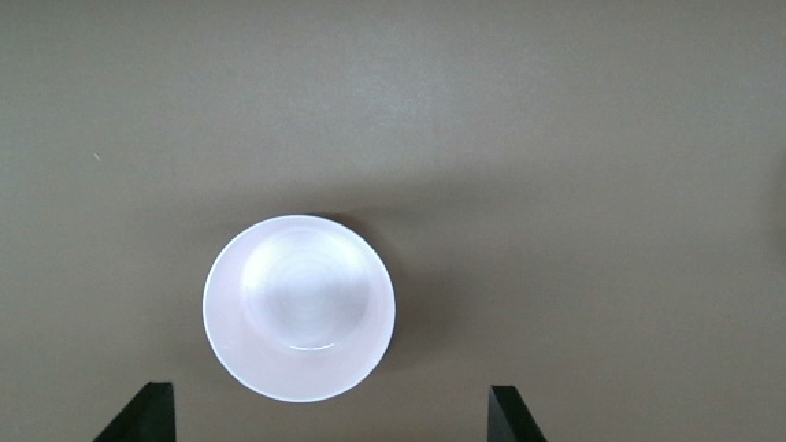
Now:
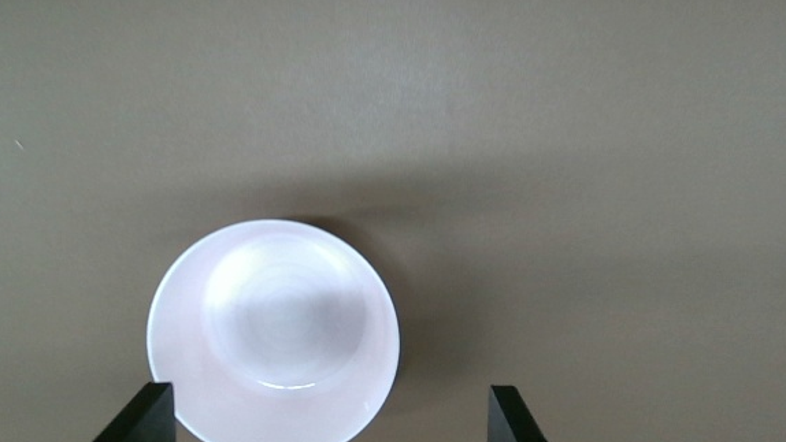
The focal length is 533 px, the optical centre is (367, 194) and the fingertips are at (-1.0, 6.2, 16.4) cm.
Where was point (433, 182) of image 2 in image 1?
[424, 187]
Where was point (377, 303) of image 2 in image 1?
[378, 282]
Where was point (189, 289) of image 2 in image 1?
[231, 272]
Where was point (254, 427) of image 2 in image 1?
[281, 377]
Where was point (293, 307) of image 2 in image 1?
[312, 285]
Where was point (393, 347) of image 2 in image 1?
[390, 317]
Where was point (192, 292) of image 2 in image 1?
[233, 274]
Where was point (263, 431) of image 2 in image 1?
[288, 380]
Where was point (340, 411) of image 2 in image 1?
[347, 365]
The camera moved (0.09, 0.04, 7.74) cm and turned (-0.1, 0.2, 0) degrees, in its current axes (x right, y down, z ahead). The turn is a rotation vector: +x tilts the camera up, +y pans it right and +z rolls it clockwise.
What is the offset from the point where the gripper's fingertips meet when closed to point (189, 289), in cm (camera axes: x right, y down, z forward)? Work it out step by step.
Match in image 1: (231, 272)
Lens distortion: small
Corrected for the turn = (231, 272) rotated by (0.1, -0.2, 0) degrees = (229, 271)
Shift in x = 229 − 189 = 40 px
Pixels from centre = 229 − 367 = -138 px
Depth = (focal length × move right − pixels from centre × move ahead) / shift = (533 × 0.09 − (-138) × 7.74) / 40 = (47.97 − (-1068.12)) / 40 = 1116.09 / 40 = 27.9 cm
Right of the camera = (x − centre x) × depth / focal length = (189 − 367) × 27.9 / 533 = -9.3 cm
Down from the camera = (y − centre y) × depth / focal length = (289 − 194) × 27.9 / 533 = 5.0 cm
From the fingertips = (right, down, depth) − fingertips = (-9.3, 5.0, 27.9) − (-1.0, 6.2, 16.4) = (-8.3, -1.2, 11.5) cm
If I closed now, would that point be between the fingertips? no
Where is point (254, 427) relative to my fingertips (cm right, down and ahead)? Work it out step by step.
Match in image 1: (281, 377)
Lens distortion: small
Corrected for the turn = (281, 377) rotated by (0.1, -0.2, 0) degrees = (279, 376)
Shift in y = 376 − 427 = -51 px
Pixels from centre = 376 − 194 = 182 px
Depth = (focal length × move down − pixels from centre × move ahead) / shift = (533 × 0.04 − 182 × 7.74) / (-51) = (21.32 − 1408.68) / (-51) = -1387.36 / (-51) = 27.2 cm
Right of the camera = (x − centre x) × depth / focal length = (254 − 367) × 27.2 / 533 = -5.8 cm
Down from the camera = (y − centre y) × depth / focal length = (427 − 194) × 27.2 / 533 = 11.9 cm
From the fingertips = (right, down, depth) − fingertips = (-5.8, 11.9, 27.2) − (-1.0, 6.2, 16.4) = (-4.8, 5.7, 10.8) cm
If I closed now, would that point be between the fingertips? no
